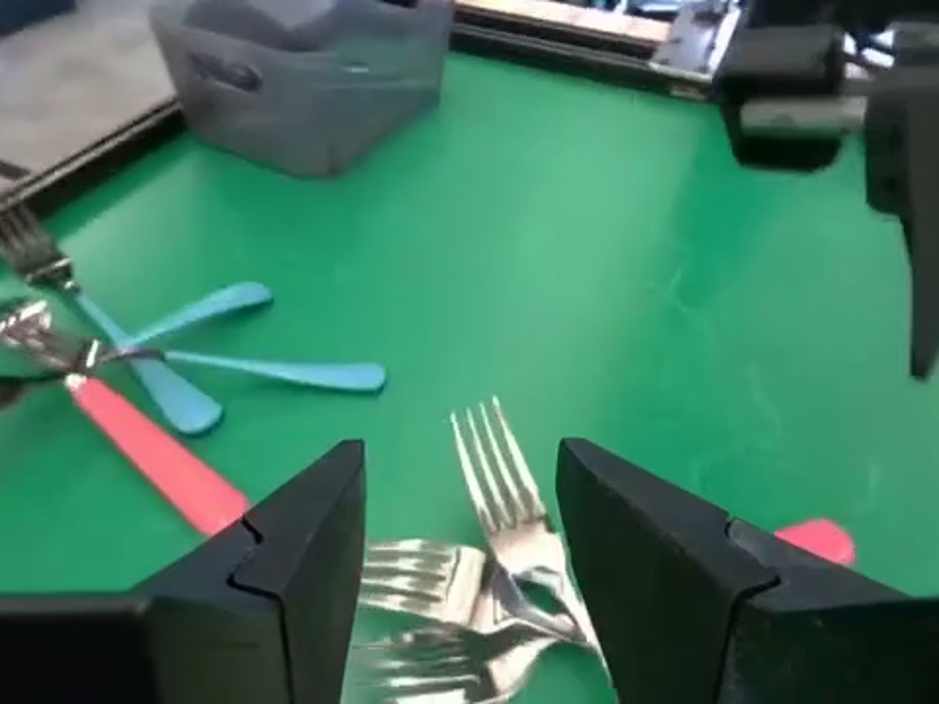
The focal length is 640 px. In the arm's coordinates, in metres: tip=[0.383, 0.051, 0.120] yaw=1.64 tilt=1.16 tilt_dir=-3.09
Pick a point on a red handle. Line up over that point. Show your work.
Red handle: at (200, 495)
Where the gripper would land: below the image
Offset right in the image ≈ -0.082 m
Offset up in the image ≈ 0.069 m
Image right, in the arm's axes = (cos(yaw), sin(yaw)) = (cos(1.64), sin(1.64)) = (-0.069, 0.998)
Image up, in the arm's axes = (-sin(yaw), cos(yaw)) = (-0.998, -0.069)
Move = offset right * image right + offset up * image up = -0.082 * (-0.069, 0.998) + 0.069 * (-0.998, -0.069) = (-0.063, -0.087) m
Target = tip + move = (0.383, 0.051) + (-0.063, -0.087) = (0.320, -0.036) m
Distance to move = sqrt((-0.063)^2 + (-0.087)^2) = 0.107 m
Lined up before the move (within 0.02 m)? 0.107 >= 0.02, so no
